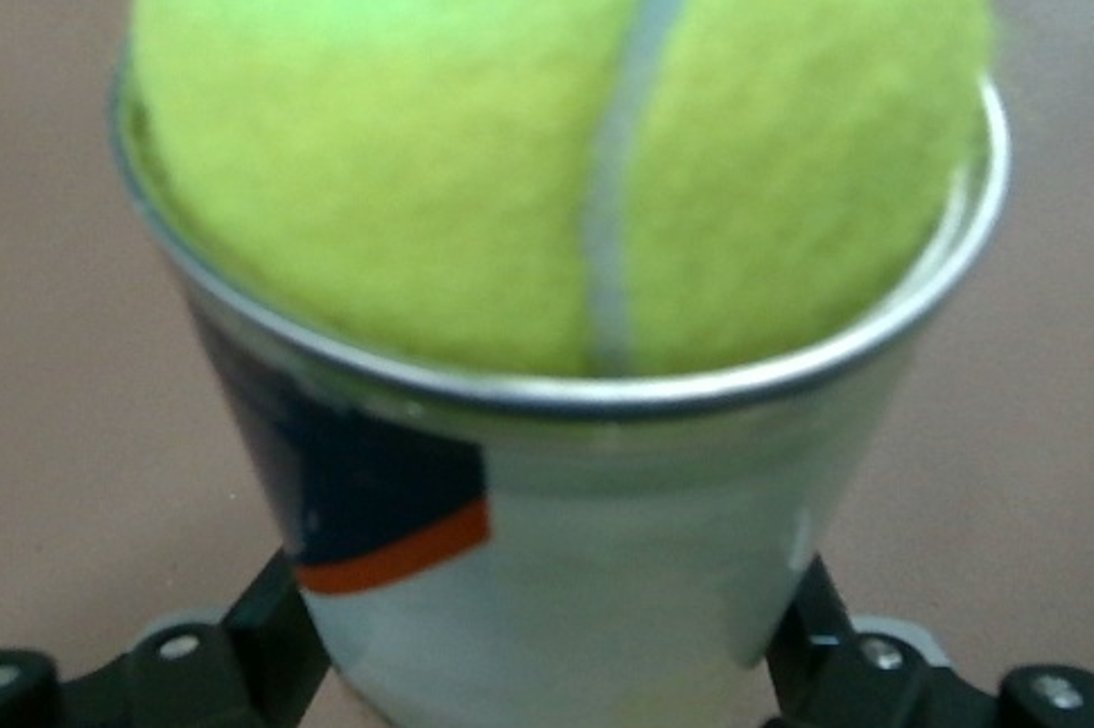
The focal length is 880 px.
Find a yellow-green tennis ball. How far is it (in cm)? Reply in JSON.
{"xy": [557, 19], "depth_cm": 5.7}
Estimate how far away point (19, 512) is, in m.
0.247
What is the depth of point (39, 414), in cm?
26.8
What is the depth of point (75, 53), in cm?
38.4
